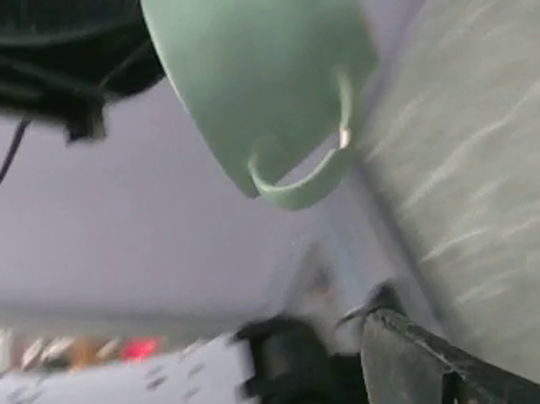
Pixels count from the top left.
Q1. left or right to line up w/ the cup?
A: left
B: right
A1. B: right

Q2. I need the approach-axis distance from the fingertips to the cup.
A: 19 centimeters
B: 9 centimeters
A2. B: 9 centimeters

